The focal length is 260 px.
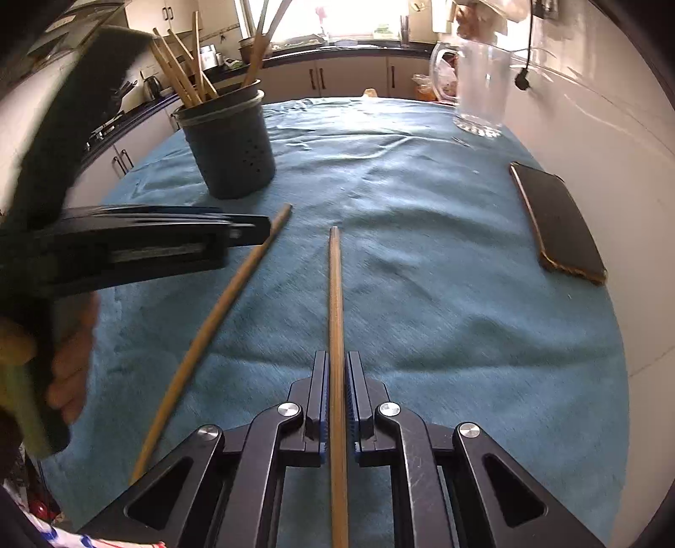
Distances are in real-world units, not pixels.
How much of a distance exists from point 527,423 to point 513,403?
1.6 cm

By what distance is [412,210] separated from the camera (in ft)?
0.623

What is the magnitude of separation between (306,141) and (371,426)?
0.315 m

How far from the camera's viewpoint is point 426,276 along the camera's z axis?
0.508ft

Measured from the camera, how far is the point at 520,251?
0.523ft

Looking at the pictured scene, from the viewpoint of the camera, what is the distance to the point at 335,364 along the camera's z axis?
12.3cm

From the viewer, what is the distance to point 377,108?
0.350m

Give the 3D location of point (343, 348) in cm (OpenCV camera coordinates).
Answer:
(0.5, 2.9, 13.1)

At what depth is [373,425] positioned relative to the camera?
7.4 cm

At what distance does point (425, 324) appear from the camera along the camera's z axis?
137 mm

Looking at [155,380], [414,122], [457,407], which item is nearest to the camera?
[457,407]

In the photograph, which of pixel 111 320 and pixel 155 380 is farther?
pixel 111 320

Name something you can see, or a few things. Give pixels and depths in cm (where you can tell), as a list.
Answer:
- clear glass jug (476, 84)
- dark phone (556, 219)
- dark round utensil holder (232, 147): 18.3 cm

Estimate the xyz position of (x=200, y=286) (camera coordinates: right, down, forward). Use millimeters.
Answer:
(-95, -4, 168)

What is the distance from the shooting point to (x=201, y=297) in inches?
6.41

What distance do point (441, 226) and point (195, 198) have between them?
9.55 inches

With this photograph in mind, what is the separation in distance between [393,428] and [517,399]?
0.288 ft

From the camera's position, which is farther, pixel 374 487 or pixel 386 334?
pixel 386 334
